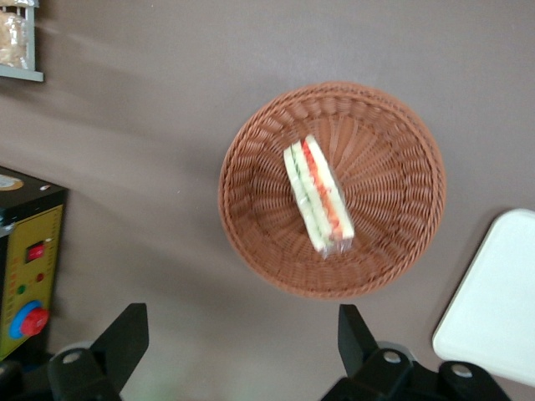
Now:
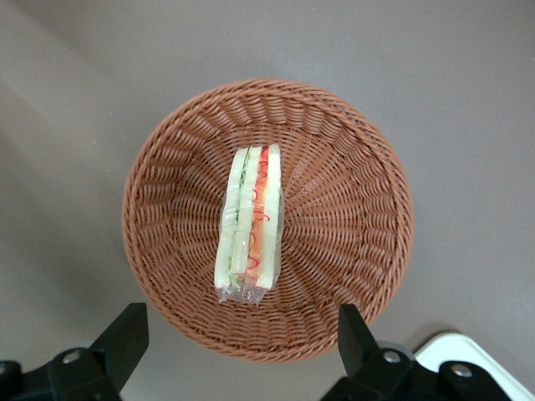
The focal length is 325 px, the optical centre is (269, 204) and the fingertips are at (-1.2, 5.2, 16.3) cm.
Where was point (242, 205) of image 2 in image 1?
[307, 189]
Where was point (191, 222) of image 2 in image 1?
[272, 217]
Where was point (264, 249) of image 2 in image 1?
[337, 211]
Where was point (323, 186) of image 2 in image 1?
[356, 148]
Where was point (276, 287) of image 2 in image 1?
[354, 236]
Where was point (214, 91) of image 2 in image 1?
[251, 119]
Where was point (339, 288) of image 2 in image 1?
[402, 216]
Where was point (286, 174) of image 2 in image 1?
[325, 152]
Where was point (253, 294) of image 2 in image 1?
[344, 244]
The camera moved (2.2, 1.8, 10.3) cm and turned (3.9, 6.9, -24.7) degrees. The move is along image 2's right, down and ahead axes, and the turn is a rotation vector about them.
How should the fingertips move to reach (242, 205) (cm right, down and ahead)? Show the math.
In image 1: (307, 189)
Lens distortion: small
With the camera's turn undone = (307, 189) rotated by (-3.9, -6.9, 24.7) degrees = (267, 219)
Shift in x = 267 − 242 = 25 px
Pixels from centre = 267 − 269 = -2 px
Depth = (focal length × move right − pixels from centre × move ahead) / shift = (325 × 2.2 − (-2) × 10.3) / 25 = (715 − (-20.6)) / 25 = 735.6 / 25 = 29.4 cm
Right of the camera = (x − centre x) × depth / focal length = (242 − 269) × 29.4 / 325 = -2.4 cm
Down from the camera = (y − centre y) × depth / focal length = (205 − 204) × 29.4 / 325 = 0.1 cm
Offset = (right, down, depth) − fingertips = (-2.4, 0.1, 29.4) − (-1.2, 5.2, 16.3) = (-1.2, -5.1, 13.1) cm
If I closed now, would that point be between the fingertips? no
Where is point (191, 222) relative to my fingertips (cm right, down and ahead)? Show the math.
In image 1: (272, 217)
Lens distortion: small
With the camera's turn undone = (272, 217) rotated by (-3.9, -6.9, 24.7) degrees = (223, 230)
Shift in x = 223 − 191 = 32 px
Pixels from centre = 223 − 269 = -46 px
Depth = (focal length × move right − pixels from centre × move ahead) / shift = (325 × 2.2 − (-46) × 10.3) / 32 = (715 − (-473.8)) / 32 = 1188.8 / 32 = 37.1 cm
Right of the camera = (x − centre x) × depth / focal length = (191 − 269) × 37.1 / 325 = -8.9 cm
Down from the camera = (y − centre y) × depth / focal length = (222 − 204) × 37.1 / 325 = 2.1 cm
Offset = (right, down, depth) − fingertips = (-8.9, 2.1, 37.1) − (-1.2, 5.2, 16.3) = (-7.7, -3.1, 20.8) cm
If I closed now, would that point be between the fingertips? no
